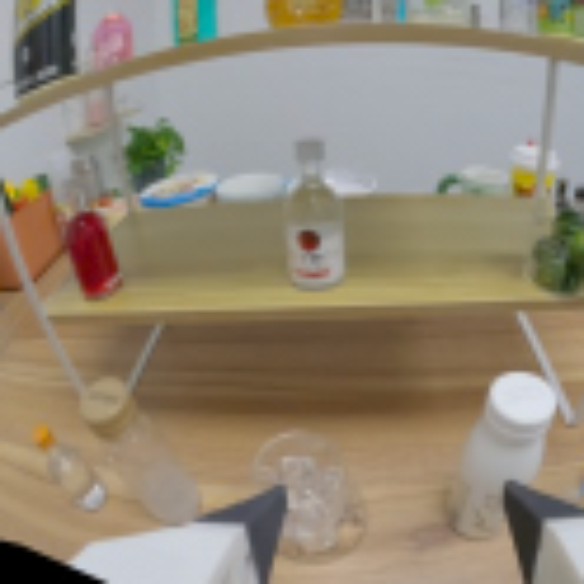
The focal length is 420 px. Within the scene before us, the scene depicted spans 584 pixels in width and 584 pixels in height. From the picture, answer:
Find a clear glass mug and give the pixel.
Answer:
(313, 492)

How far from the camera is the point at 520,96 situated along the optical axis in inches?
66.14

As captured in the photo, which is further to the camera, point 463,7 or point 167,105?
point 167,105

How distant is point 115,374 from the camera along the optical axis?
0.478 m

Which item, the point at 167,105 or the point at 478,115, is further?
the point at 167,105

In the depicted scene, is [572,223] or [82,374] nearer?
[572,223]

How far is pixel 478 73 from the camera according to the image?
1.661 m

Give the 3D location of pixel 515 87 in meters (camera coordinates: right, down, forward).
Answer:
(1.064, -1.055, 1.659)

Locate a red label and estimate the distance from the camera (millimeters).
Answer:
(313,233), 256 millimeters

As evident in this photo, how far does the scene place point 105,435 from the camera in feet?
0.770

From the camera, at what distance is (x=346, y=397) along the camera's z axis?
0.405 metres

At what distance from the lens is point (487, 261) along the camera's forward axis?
0.290 metres

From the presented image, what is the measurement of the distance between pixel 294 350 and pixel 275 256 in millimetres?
174

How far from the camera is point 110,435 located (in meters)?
0.235

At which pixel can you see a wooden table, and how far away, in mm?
(402, 576), 244 mm

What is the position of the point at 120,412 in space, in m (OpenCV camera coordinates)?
(-0.111, 0.072, 0.234)

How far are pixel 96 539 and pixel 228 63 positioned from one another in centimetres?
205.1

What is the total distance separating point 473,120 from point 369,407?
1905 mm

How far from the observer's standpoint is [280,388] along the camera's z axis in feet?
1.408

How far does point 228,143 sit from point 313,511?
2.081 m

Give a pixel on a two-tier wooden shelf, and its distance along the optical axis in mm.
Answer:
(355,35), 172 mm

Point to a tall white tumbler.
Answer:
(501, 449)
